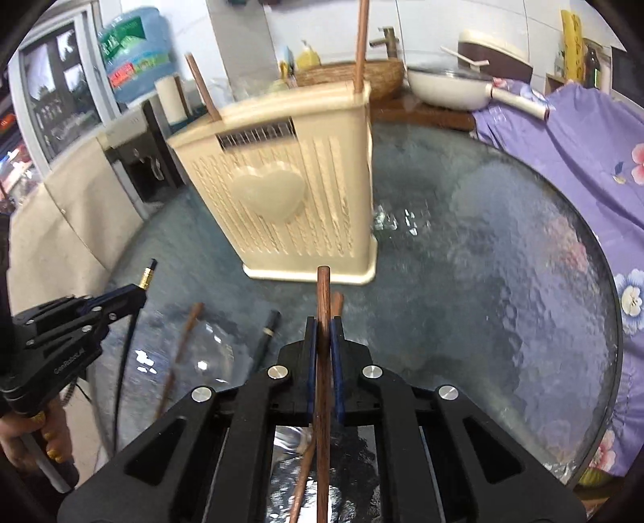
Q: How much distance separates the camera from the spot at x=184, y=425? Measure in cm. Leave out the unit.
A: 5.0
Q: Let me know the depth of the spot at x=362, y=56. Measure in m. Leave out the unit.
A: 0.137
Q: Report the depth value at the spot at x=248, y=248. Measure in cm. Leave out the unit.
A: 22.3
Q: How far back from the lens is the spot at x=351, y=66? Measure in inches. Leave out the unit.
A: 21.7
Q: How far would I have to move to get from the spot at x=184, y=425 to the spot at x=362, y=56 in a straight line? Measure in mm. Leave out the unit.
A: 227
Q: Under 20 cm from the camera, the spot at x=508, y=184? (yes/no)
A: no
